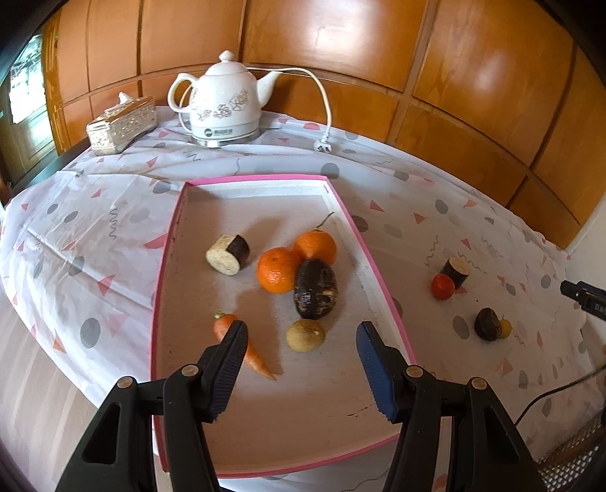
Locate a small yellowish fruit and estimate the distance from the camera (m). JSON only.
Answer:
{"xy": [305, 335], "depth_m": 0.159}

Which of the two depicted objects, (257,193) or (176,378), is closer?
(176,378)

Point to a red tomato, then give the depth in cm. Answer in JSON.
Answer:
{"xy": [442, 286], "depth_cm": 22.5}

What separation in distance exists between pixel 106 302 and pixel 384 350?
0.778ft

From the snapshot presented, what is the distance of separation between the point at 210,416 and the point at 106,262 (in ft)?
0.78

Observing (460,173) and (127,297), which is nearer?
(127,297)

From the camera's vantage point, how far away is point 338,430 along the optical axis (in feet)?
0.45

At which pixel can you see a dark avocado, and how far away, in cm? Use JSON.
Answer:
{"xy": [315, 288], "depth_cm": 17.1}

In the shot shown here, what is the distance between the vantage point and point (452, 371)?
177mm

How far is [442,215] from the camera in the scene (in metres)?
0.36

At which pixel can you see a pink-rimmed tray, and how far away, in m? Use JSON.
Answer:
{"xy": [381, 282], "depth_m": 0.194}

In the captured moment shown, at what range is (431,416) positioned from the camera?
5.0 centimetres

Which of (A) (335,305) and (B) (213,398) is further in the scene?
(A) (335,305)

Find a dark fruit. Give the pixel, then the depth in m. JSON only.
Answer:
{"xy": [486, 324], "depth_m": 0.201}

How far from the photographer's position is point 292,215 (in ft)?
0.89

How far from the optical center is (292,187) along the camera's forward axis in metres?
0.29

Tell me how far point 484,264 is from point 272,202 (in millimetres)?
349

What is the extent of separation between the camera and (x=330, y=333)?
187mm

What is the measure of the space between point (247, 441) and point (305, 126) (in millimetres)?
529

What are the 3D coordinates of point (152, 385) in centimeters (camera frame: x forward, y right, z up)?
(6.6, -5.6, -4.6)

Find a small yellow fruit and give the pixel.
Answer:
[505, 327]

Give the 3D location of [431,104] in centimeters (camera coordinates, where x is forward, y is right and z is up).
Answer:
(34.8, 27.6, 33.7)

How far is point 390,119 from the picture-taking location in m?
0.41
